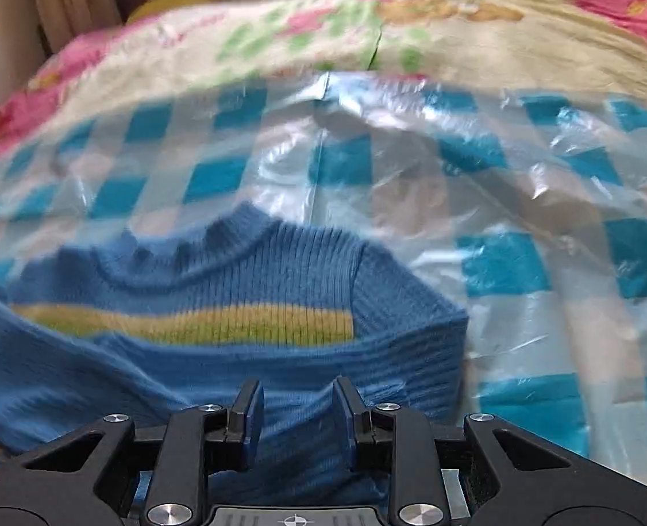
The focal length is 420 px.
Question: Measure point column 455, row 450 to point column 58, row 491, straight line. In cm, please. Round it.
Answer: 8 cm

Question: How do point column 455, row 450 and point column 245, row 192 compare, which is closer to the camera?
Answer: Point column 455, row 450

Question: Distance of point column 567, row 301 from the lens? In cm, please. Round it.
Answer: 23 cm

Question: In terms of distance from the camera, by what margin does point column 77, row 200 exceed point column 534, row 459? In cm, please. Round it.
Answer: 32 cm

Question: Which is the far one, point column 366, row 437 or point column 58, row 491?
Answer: Point column 366, row 437

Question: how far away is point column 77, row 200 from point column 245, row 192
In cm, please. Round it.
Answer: 19 cm

